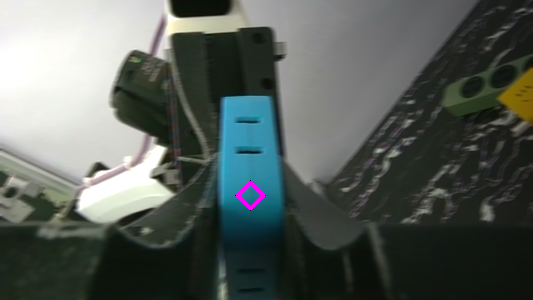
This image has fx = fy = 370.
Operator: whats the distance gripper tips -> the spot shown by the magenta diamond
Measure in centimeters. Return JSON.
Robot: {"estimate_cm": 5.3}
